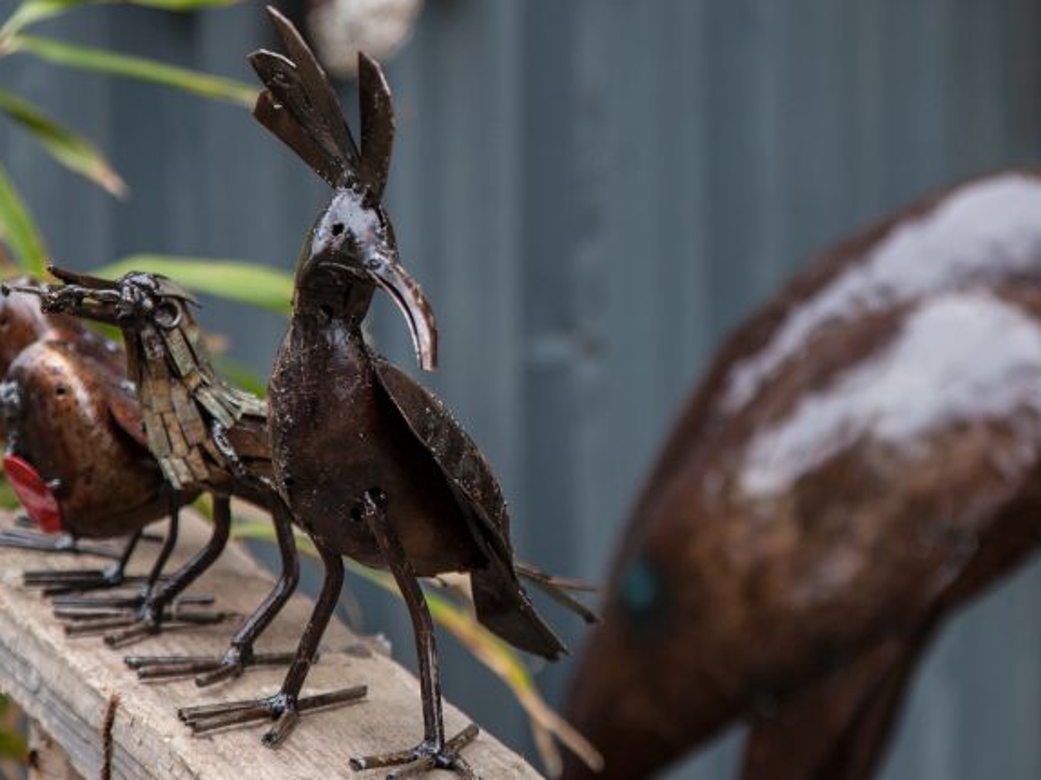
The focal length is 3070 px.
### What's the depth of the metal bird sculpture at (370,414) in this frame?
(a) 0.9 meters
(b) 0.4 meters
(a) 0.9 meters

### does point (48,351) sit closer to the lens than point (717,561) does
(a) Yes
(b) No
(a) Yes

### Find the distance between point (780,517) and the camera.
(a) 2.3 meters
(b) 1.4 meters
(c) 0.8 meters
(b) 1.4 meters

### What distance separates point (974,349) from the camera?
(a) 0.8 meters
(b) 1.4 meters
(b) 1.4 meters

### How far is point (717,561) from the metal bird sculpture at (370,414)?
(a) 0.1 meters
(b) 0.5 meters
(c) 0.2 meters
(b) 0.5 meters

